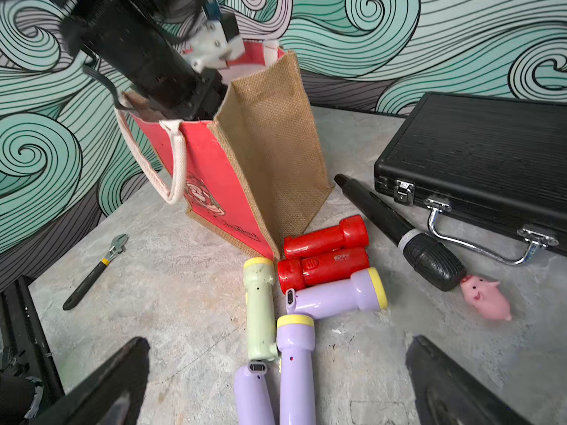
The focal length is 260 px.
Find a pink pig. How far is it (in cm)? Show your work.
Pixel: (482, 295)
Edge pixels: (472, 305), (500, 292)
Size in the image = √((500 − 472)² + (305 − 292)²) = 31 px
True size ≈ 3.1 cm
Distance = focal length × true size / size in the image = 260 × 3.1 / 31 = 26.0 cm
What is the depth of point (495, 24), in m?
0.40
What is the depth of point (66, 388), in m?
0.37
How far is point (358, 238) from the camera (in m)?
0.36
